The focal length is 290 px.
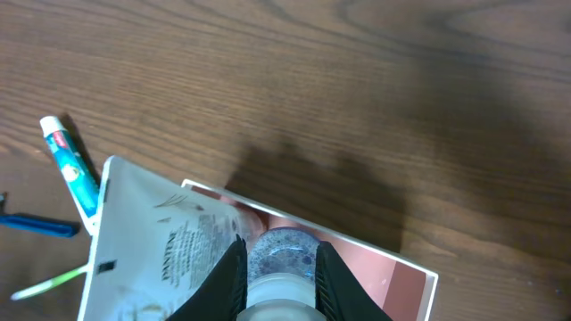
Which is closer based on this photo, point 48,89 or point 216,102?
point 216,102

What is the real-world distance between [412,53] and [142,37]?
12.78 inches

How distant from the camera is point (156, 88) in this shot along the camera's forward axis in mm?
344

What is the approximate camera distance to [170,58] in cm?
35.0

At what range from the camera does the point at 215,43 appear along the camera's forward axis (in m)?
0.347

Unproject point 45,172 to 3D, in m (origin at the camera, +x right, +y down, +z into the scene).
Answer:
(-0.281, 0.016, 0.338)

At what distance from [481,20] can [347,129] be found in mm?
194

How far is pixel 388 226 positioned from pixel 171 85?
28.8cm

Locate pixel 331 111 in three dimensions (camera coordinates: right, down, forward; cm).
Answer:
(5.3, -5.2, 31.5)

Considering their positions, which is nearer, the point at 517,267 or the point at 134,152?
the point at 517,267

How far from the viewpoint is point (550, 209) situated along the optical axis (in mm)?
271

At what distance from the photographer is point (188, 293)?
14.2cm

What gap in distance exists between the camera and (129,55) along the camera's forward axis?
358 millimetres

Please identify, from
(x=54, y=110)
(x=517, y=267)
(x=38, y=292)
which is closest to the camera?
(x=517, y=267)

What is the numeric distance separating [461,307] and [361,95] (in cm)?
22.5

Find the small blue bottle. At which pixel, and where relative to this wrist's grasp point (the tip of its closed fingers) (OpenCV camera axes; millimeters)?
(278, 267), offset (-1, 0, -3)

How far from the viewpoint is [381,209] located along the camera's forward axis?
11.36 inches

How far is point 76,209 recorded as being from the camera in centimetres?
32.5
